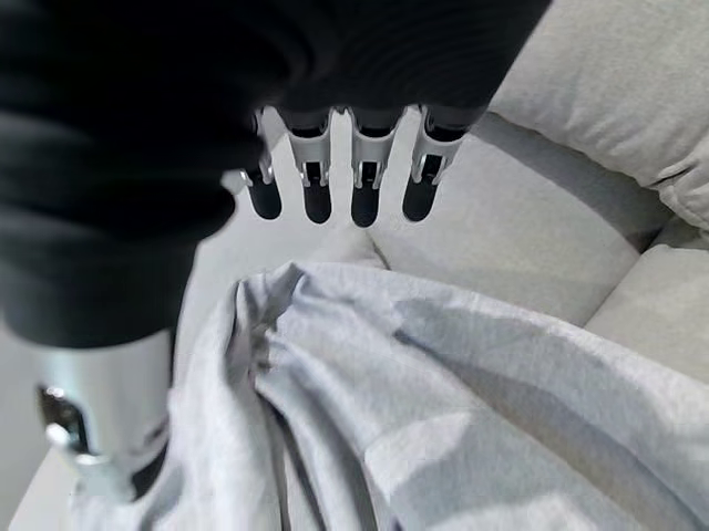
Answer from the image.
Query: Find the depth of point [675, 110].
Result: 10.4 inches.
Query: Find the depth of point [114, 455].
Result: 2.5 inches.
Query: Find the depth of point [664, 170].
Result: 12.1 inches.
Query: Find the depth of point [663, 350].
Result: 11.8 inches.
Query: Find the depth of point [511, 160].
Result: 16.5 inches.
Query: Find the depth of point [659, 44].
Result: 9.7 inches.
